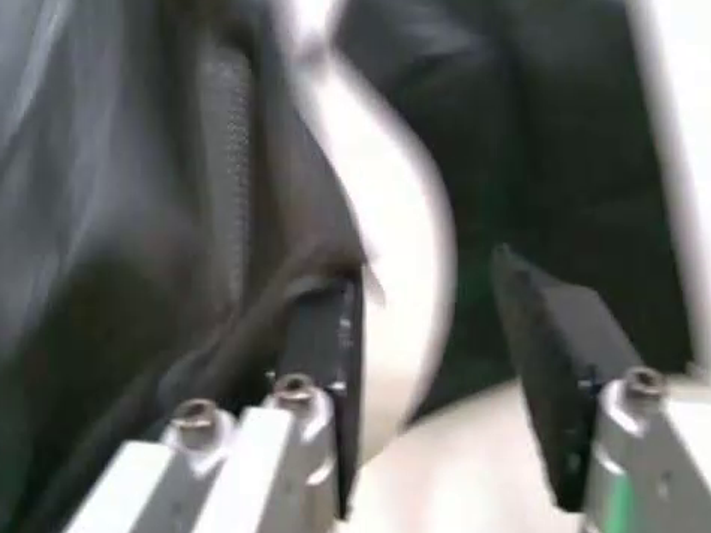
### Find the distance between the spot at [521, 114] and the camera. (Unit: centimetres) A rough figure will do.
39 centimetres, roughly.

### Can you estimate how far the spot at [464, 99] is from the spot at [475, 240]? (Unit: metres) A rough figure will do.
Straight line: 0.09 metres.

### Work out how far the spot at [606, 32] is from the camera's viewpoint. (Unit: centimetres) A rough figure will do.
Estimated at 35 centimetres.

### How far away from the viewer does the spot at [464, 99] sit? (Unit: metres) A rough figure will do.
About 0.41 metres.

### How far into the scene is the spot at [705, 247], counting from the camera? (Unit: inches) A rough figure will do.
About 15 inches from the camera.

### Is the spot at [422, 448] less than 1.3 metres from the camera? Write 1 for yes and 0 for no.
1

